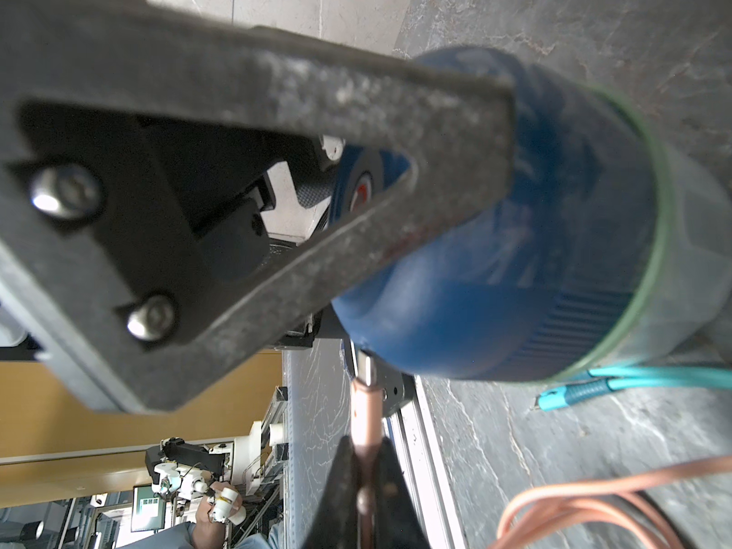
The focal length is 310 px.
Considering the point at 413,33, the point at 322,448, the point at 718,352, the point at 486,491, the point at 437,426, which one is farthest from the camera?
the point at 322,448

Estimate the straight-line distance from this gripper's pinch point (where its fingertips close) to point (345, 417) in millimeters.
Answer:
307

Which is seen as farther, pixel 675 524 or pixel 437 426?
pixel 437 426

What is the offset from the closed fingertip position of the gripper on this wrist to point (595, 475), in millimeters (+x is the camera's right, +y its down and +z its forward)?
(93, 27, 31)

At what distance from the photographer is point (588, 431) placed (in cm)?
13.0

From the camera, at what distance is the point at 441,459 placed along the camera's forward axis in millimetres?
213

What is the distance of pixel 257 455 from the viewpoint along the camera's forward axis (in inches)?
32.88

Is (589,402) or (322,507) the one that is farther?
(589,402)

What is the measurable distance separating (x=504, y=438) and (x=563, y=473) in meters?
0.033

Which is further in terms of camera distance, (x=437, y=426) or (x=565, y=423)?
(x=437, y=426)

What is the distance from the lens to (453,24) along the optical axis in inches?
9.77

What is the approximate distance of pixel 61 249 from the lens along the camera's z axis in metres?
0.045

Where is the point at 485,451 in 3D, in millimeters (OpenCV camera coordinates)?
(70, 97, 179)

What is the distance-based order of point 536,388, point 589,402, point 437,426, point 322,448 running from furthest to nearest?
point 322,448
point 437,426
point 536,388
point 589,402

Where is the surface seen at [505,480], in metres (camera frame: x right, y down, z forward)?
(0.076, 0.104, 0.165)

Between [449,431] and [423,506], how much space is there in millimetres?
64

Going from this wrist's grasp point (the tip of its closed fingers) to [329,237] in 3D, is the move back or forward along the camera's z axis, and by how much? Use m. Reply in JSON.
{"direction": "back", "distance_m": 0.043}

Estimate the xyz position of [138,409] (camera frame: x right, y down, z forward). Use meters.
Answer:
(-0.044, 0.024, 0.060)

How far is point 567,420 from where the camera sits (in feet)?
0.454

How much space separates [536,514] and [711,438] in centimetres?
7.3

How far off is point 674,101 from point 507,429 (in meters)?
0.154

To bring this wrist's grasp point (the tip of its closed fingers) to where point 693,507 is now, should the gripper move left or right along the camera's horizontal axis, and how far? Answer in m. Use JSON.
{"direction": "right", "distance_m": 0.105}

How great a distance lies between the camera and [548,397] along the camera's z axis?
0.143 meters

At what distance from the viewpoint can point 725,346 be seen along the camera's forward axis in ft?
0.313

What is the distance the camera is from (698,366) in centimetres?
10.1

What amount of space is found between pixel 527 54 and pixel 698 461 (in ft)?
0.631

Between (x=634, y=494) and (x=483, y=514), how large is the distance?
89 mm
